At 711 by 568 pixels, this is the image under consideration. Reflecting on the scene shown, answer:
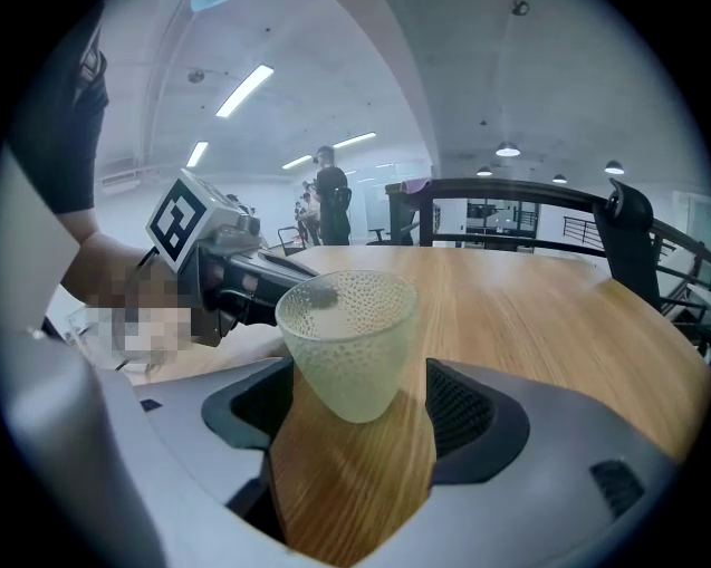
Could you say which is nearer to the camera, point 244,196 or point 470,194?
point 470,194

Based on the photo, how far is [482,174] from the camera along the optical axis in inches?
166.50

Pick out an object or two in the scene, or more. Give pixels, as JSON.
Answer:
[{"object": "cup", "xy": [347, 339]}]

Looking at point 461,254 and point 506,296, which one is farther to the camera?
point 461,254

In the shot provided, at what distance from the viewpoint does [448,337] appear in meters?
0.18

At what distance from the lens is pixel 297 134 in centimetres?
366.1

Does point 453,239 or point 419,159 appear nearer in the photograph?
point 453,239

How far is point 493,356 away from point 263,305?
0.806 ft

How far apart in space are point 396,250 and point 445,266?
0.745 ft

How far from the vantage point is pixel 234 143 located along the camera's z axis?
3183 millimetres

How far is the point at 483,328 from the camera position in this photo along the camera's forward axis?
0.19m

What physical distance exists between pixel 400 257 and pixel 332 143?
5883 mm

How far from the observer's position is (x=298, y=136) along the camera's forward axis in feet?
12.48

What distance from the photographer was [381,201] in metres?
5.12

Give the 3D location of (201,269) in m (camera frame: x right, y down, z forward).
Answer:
(-0.133, -0.012, 0.116)

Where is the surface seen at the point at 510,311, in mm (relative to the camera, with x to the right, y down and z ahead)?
(239, 45, 203)

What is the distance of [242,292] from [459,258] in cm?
54.1

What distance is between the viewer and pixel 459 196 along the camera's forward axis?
589 millimetres
